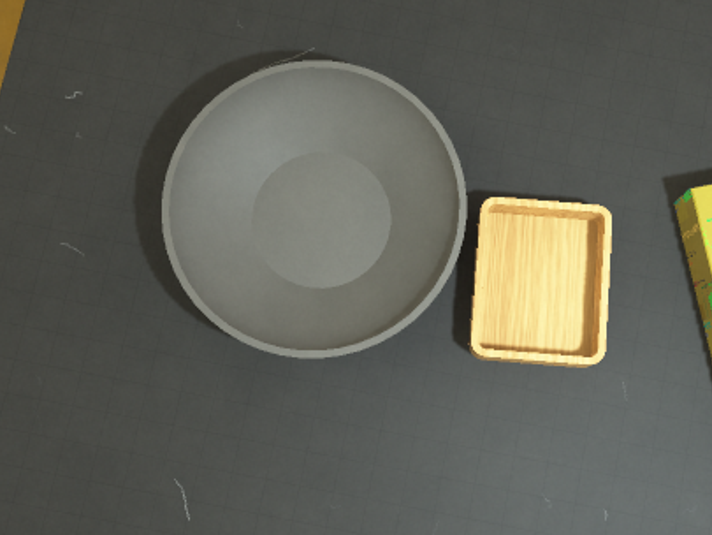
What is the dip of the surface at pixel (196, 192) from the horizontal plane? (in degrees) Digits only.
46

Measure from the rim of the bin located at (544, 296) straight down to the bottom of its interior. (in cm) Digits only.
2.1

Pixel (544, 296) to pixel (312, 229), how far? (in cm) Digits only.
12.2

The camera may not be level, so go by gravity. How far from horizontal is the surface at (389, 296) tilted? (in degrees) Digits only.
40

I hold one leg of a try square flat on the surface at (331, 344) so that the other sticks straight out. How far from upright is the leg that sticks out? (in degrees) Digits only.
55

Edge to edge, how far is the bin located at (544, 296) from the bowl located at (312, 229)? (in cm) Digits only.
1.1

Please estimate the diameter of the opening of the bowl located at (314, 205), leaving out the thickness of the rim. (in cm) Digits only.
13.8

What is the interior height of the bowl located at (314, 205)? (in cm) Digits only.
3.2

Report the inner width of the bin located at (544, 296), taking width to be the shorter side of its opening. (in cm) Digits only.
5.8

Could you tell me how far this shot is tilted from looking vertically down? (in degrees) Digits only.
10

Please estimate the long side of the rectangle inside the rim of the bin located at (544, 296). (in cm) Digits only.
7.1

